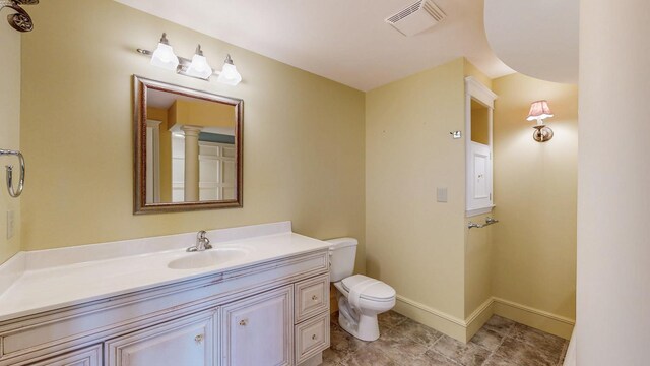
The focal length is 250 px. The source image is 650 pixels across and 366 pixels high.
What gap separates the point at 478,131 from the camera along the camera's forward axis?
2.50 meters

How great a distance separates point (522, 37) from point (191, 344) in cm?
232

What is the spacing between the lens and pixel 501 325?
230cm

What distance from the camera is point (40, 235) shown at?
4.18 feet

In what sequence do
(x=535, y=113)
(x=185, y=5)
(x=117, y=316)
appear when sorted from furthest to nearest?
(x=535, y=113)
(x=185, y=5)
(x=117, y=316)

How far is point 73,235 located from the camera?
1.35 meters

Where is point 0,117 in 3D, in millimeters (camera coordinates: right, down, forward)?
(-1334, -269, 1033)

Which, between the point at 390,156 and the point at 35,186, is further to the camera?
the point at 390,156

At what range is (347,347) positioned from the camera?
6.54ft

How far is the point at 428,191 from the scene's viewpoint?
91.1 inches

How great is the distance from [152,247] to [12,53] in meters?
1.13

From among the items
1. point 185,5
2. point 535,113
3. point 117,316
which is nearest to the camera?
point 117,316

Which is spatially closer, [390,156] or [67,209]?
[67,209]

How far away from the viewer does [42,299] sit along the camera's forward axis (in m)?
0.96

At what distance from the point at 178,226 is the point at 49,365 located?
832 mm

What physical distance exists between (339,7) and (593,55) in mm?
1391

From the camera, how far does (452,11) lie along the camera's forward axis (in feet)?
5.13

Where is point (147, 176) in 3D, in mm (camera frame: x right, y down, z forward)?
(-1095, -41, 1553)

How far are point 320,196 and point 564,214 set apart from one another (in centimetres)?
210

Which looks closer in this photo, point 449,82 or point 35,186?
point 35,186

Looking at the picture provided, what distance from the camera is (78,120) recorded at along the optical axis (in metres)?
1.37

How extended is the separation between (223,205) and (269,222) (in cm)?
40

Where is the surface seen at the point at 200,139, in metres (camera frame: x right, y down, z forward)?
(-0.89, -0.31, 1.79)
